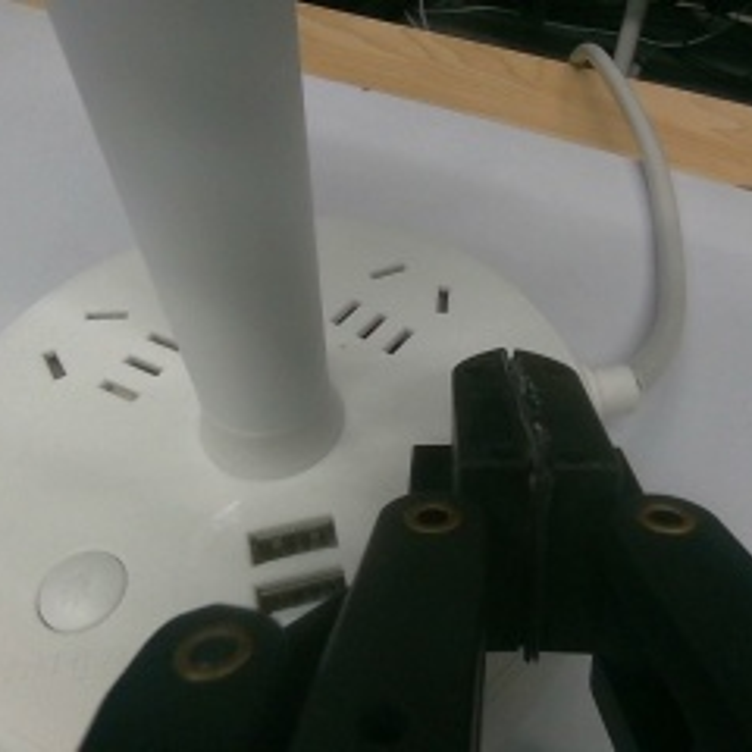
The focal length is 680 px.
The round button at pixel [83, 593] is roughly 1.2 cm across.
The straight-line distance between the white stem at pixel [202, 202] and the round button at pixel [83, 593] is 6.2 cm.
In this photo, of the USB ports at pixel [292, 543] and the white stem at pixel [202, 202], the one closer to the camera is the white stem.
